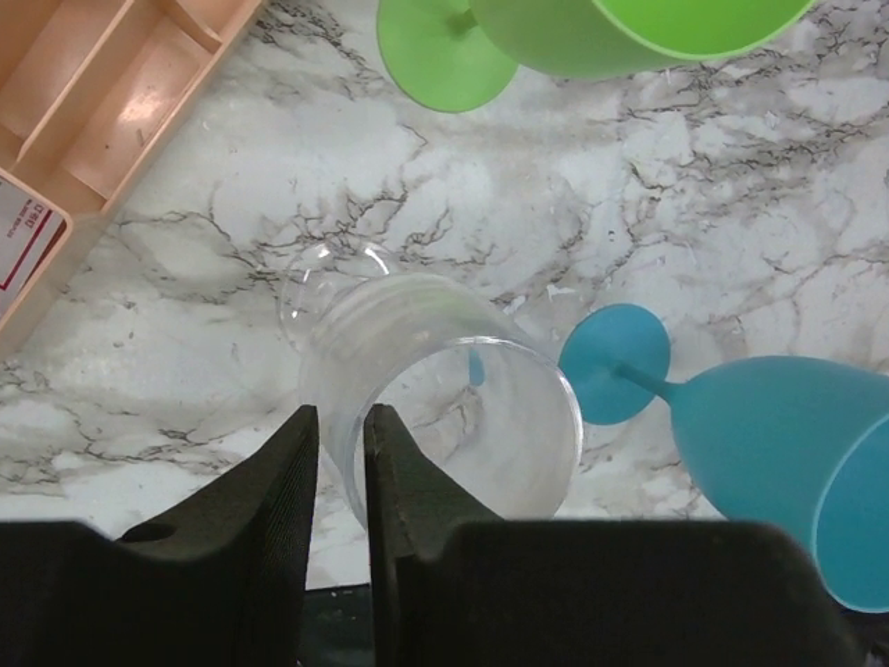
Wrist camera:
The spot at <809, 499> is 0.162 metres above the work surface.
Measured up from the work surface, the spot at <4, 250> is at 0.018 metres.
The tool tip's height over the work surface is 0.159 metres.
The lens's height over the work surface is 0.296 metres.
